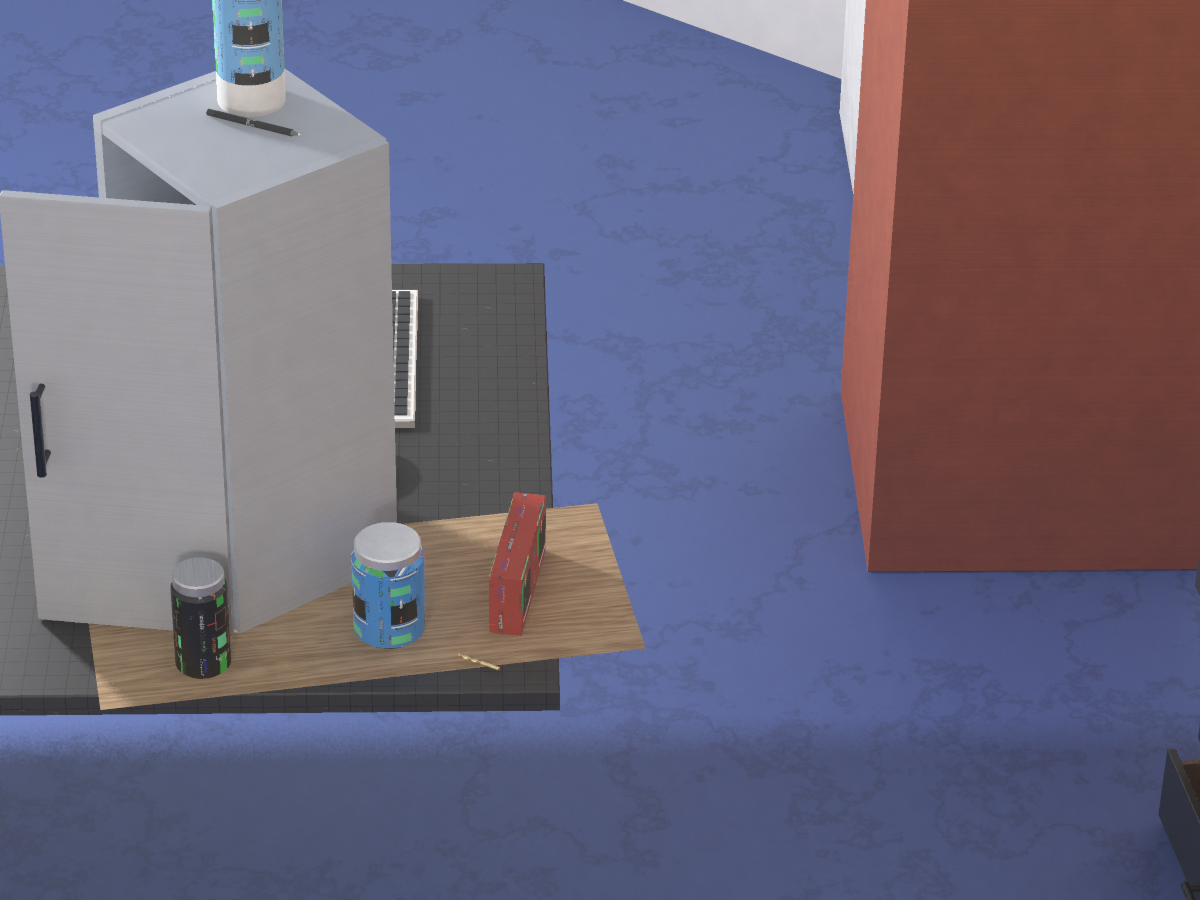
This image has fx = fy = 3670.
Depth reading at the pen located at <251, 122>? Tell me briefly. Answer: The pen located at <251, 122> sits about 4.05 metres away.
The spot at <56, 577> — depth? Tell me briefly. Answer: It's about 4.22 metres away.
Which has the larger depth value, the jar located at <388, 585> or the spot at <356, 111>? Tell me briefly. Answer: The farther one is the spot at <356, 111>.
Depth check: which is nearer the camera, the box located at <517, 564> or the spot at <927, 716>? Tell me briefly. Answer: I'd say the box located at <517, 564>.
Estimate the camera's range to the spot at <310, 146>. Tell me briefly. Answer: The camera is 4.02 metres from the spot at <310, 146>.
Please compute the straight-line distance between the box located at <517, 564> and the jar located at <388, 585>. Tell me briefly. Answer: My estimate is 0.16 metres.
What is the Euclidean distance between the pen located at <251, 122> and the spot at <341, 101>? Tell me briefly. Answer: Just about 2.66 metres.
